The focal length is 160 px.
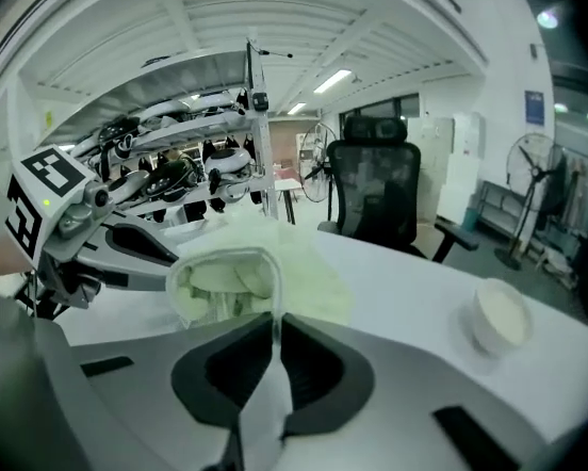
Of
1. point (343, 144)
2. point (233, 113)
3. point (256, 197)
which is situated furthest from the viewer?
point (256, 197)

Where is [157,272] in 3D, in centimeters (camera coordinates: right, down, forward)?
(-12.1, 3.3, 11.1)

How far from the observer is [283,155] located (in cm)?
555.3

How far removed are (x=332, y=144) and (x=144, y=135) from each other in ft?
3.44

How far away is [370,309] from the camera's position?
0.602 feet

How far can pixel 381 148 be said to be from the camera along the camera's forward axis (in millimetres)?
755

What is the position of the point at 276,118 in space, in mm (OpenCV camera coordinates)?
(-522, -3997, 4793)

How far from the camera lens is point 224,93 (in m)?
0.73

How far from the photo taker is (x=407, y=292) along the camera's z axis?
0.650 feet

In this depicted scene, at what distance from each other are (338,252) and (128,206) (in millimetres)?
1299

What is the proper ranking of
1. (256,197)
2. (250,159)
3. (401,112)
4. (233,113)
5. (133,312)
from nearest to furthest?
1. (133,312)
2. (233,113)
3. (250,159)
4. (256,197)
5. (401,112)

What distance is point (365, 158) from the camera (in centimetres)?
77.9

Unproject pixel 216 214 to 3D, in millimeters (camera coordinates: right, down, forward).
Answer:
(-796, -219, 1543)

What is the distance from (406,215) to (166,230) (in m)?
1.93

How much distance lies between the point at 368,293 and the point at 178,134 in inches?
46.08

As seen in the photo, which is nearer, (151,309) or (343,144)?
(151,309)

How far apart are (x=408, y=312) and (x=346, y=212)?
0.71m

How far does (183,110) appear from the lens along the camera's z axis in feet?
2.38

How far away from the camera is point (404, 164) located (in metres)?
0.74

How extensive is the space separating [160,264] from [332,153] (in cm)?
88.7

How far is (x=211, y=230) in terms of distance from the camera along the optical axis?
1.21m

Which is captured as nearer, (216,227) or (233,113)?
(233,113)

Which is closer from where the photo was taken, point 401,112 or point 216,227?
point 216,227
